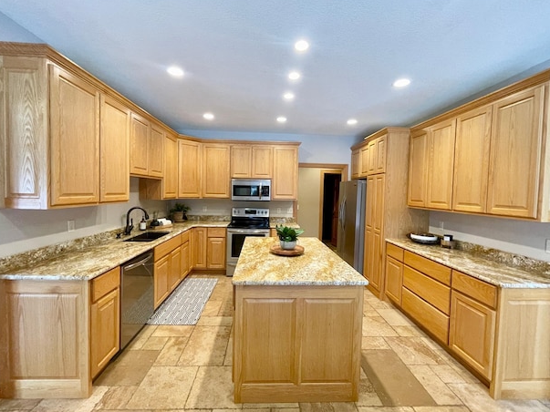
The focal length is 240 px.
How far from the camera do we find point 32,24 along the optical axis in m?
1.75

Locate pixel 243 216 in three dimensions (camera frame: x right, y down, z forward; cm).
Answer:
(-61, 20, 471)

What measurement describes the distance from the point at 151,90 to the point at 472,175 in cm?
363

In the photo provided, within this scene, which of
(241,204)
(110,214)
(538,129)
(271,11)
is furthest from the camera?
(241,204)

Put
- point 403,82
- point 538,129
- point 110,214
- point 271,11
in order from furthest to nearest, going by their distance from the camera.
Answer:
1. point 110,214
2. point 403,82
3. point 538,129
4. point 271,11

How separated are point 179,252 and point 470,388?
11.7 feet

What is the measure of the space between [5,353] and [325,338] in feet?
7.54

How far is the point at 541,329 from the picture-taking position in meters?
1.85

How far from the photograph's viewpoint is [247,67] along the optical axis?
225 centimetres

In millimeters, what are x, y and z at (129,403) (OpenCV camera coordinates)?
(-1056, 1425, 1766)

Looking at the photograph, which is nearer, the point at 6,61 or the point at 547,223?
the point at 6,61

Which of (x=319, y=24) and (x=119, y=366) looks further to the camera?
(x=119, y=366)

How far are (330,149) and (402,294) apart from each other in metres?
2.98

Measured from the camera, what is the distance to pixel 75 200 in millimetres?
1975

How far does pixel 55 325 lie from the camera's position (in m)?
1.75

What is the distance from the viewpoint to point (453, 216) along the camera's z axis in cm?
300

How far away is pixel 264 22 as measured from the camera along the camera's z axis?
163 cm

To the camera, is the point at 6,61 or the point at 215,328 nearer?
the point at 6,61

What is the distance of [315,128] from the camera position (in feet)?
14.5

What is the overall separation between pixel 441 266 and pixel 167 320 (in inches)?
120

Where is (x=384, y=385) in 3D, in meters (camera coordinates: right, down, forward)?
(0.88, 1.44, 1.97)

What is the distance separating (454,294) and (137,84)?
154 inches

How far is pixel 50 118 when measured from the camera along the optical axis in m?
1.72
